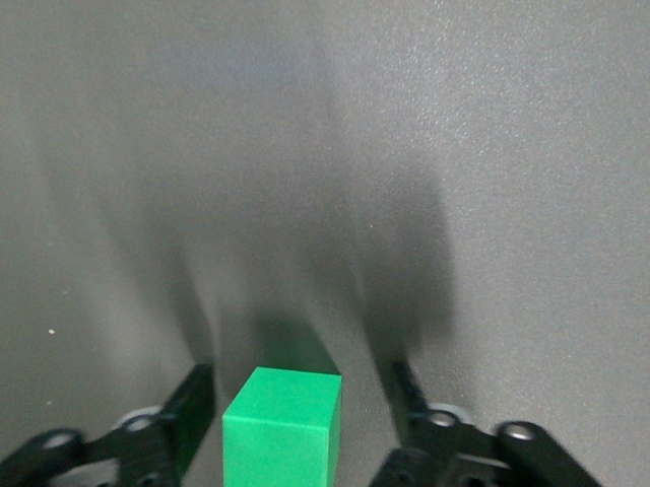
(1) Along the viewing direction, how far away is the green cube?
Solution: 4.8 in
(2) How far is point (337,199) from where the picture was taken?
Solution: 5.5 in
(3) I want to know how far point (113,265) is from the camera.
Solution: 6.2 in
